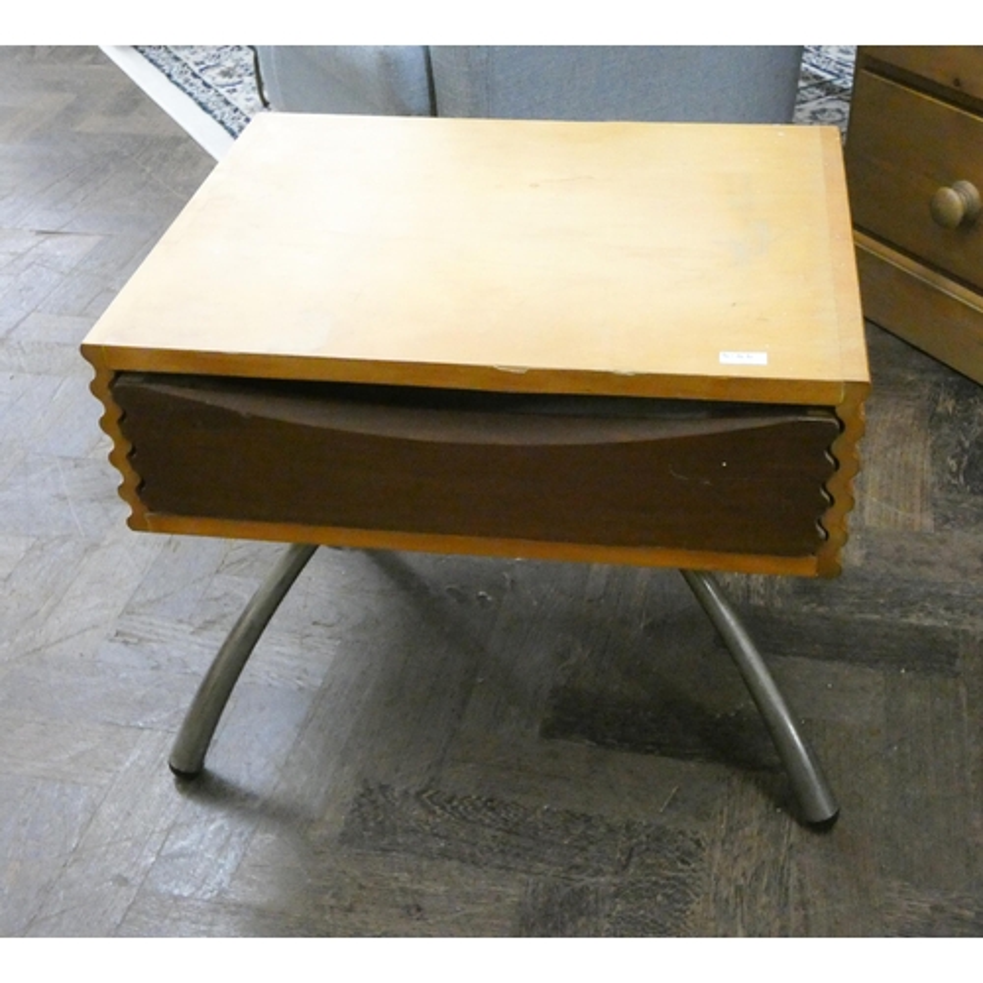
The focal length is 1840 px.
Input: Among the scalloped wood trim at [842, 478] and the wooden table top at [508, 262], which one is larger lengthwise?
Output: The wooden table top
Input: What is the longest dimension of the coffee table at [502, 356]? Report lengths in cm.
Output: About 61 centimetres
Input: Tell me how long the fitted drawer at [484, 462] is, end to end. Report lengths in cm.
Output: About 55 centimetres
